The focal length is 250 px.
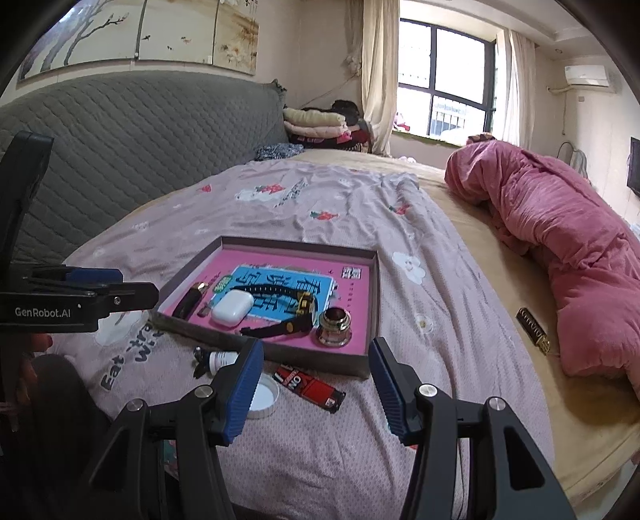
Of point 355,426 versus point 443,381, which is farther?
point 443,381

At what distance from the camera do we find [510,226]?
53.8 centimetres

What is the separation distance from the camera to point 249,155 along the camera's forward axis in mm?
1307

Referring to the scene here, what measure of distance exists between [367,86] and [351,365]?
2874 mm

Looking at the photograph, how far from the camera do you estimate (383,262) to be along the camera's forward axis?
0.438m

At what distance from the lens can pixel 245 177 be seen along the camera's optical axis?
34.25 inches

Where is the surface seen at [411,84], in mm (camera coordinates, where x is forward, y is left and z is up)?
(2427, -1310, 2731)

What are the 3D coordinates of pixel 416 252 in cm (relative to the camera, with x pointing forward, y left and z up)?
(49.4, -21.0, 5.9)

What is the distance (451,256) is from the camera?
1.587ft

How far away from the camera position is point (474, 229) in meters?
0.644

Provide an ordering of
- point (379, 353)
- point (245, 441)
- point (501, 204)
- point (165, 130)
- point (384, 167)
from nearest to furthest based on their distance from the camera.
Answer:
1. point (379, 353)
2. point (245, 441)
3. point (501, 204)
4. point (165, 130)
5. point (384, 167)

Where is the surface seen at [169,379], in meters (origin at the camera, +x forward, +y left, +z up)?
(0.234, 0.176, -0.118)

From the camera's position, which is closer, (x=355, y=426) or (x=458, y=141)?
(x=355, y=426)

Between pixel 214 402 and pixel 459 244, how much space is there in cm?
63.0

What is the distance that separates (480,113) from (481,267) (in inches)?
142.65

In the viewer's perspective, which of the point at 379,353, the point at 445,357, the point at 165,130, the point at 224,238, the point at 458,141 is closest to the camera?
the point at 379,353

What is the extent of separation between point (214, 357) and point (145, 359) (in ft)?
0.362

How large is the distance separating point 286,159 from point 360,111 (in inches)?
63.46

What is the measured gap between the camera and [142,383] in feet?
0.728

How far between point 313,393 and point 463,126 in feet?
12.977

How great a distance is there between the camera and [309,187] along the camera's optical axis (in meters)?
0.781

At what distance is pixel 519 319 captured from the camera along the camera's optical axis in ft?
1.069
